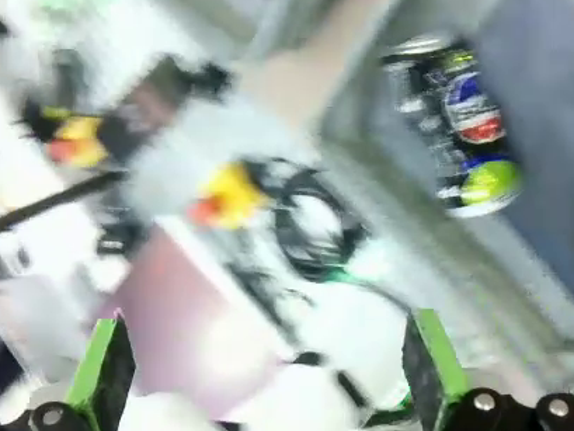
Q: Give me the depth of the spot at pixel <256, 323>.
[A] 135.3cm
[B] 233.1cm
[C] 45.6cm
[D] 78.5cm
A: [D]
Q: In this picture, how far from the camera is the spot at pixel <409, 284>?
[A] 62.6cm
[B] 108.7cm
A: [A]
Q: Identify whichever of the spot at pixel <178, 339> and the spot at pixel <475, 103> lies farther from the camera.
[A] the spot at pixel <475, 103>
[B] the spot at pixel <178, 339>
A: [B]
